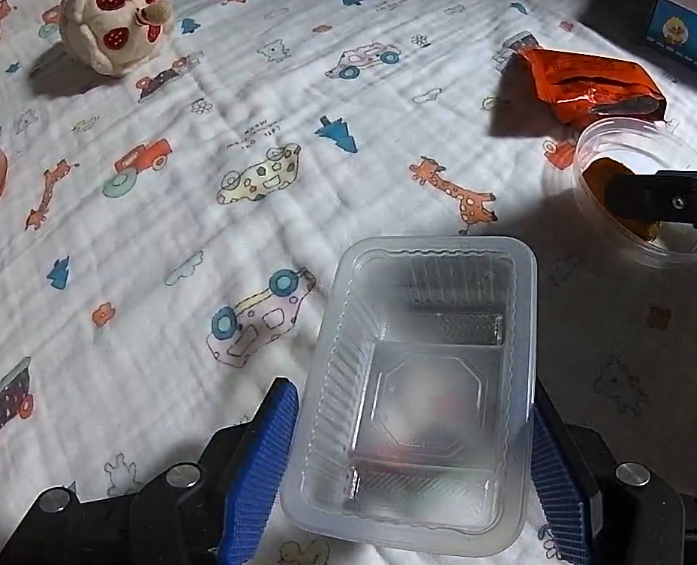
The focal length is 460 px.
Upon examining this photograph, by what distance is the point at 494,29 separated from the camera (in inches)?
11.57

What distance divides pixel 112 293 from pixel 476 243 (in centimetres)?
16.4

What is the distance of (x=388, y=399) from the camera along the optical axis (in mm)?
142

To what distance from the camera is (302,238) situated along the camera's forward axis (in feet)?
0.677

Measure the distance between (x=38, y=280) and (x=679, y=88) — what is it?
438mm

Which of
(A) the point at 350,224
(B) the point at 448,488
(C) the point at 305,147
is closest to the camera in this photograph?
(B) the point at 448,488

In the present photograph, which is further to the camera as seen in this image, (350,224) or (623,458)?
(350,224)

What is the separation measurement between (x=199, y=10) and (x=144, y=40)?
83mm

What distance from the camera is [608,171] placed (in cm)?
18.5

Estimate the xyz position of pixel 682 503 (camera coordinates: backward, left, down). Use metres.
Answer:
(-0.059, -0.058, 0.040)

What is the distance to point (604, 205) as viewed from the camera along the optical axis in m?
0.185

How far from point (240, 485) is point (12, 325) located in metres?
0.191

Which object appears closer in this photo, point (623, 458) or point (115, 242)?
point (623, 458)

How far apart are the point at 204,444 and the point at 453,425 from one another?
93 millimetres

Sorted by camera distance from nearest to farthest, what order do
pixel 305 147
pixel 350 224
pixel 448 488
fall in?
pixel 448 488
pixel 350 224
pixel 305 147

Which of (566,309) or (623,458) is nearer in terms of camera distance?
(623,458)

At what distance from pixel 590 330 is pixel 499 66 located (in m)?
0.188

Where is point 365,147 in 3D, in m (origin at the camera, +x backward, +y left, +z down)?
(-0.234, -0.008, -0.070)

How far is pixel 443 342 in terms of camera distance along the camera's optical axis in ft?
0.479

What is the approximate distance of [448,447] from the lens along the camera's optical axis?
0.442 feet

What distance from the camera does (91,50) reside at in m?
0.252

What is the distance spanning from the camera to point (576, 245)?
0.198 metres

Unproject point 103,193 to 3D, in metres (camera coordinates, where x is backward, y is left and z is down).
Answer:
(-0.228, 0.138, -0.048)
